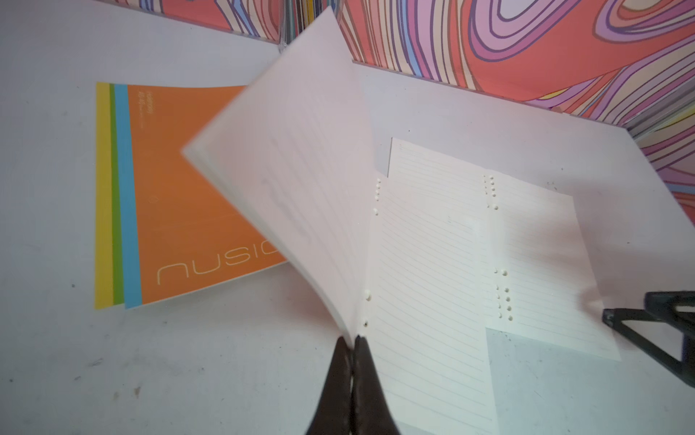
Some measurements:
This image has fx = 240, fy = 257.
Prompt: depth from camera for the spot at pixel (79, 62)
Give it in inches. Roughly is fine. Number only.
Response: 11

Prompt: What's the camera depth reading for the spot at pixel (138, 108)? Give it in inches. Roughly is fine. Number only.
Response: 9

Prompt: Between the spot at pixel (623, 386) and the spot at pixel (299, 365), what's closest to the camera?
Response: spot at pixel (299, 365)

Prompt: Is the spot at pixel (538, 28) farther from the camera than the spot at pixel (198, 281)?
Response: yes

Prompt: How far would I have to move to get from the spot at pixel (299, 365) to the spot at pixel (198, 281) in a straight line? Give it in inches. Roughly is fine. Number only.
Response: 4

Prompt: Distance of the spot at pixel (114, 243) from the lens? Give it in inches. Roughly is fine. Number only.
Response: 7

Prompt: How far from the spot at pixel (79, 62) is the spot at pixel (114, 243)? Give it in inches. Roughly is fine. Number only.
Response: 9

